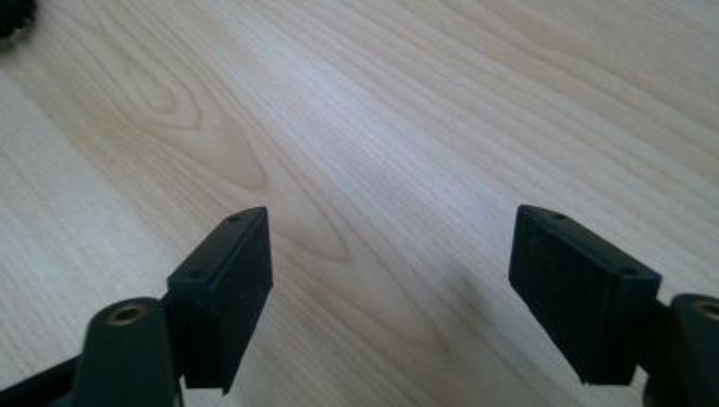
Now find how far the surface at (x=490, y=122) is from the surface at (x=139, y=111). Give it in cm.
13.7 cm.
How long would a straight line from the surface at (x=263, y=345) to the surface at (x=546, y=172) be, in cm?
11.5 cm.
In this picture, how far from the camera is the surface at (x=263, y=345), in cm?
11.3 cm.
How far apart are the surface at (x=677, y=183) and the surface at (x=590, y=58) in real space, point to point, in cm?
6.1 cm.
